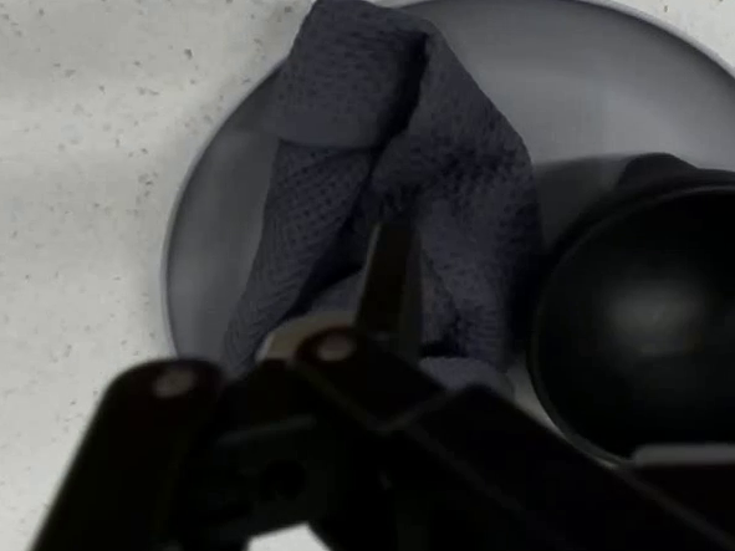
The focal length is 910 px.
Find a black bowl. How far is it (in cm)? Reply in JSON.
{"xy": [699, 319], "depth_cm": 36.2}
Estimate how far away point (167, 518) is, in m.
0.086
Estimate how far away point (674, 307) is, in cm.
36.2
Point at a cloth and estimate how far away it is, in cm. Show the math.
Pixel: (401, 144)
Edges: (271, 181), (540, 232)
Size in the image = √((540 - 271)² + (232 - 181)²) = 274 px
Physical size ≈ 9.9 cm
Distance from the camera = focal length · physical size / size in the image = 910 · 9.9 / 274 = 32.9 cm
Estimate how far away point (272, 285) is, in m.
0.327
